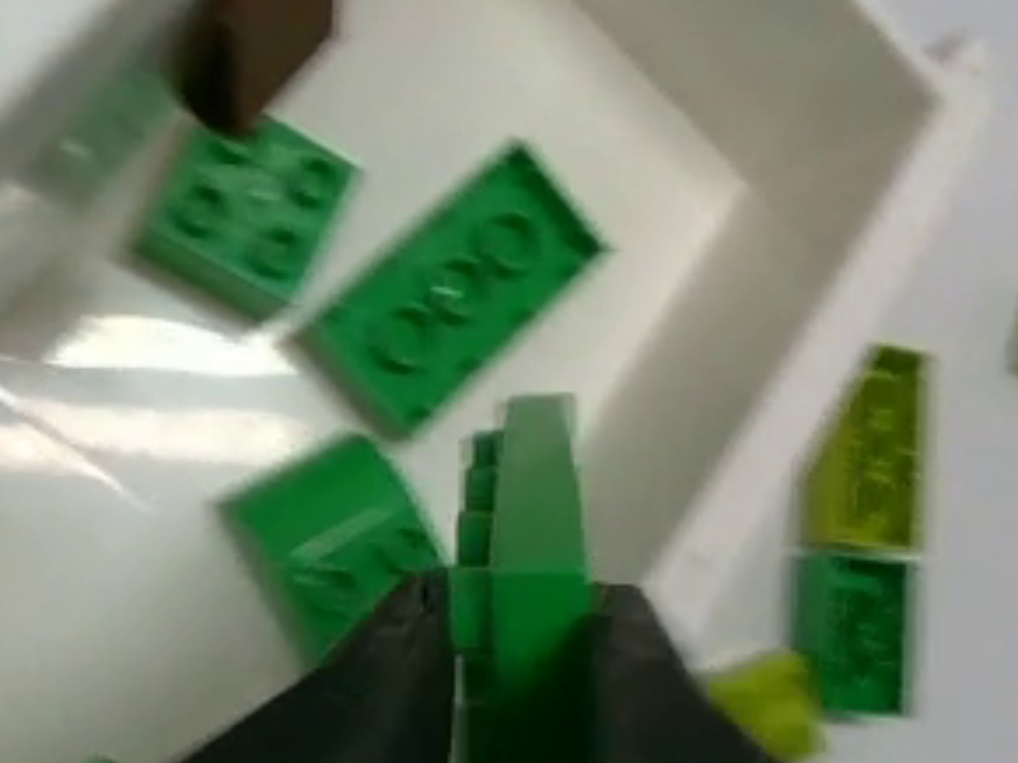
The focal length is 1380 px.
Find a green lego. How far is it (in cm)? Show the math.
Pixel: (502, 250)
Edge pixels: (409, 236), (505, 341)
Apparent size = √((505 − 409)² + (341 − 236)²) = 142 px
Physical size ≈ 3.0 cm
Depth = focal length × physical size / apparent size = 1380 × 3.0 / 142 = 29.2 cm
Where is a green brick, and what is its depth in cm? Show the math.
Pixel: (858, 600)
Edge pixels: (853, 554), (853, 712)
Apparent size = 712 − 554 = 158 px
Physical size ≈ 4.8 cm
Depth = focal length × physical size / apparent size = 1380 × 4.8 / 158 = 41.9 cm
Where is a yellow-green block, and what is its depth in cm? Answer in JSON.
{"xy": [865, 481], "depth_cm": 42.1}
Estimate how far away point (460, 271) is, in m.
0.29
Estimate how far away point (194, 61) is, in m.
0.16
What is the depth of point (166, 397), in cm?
26.4
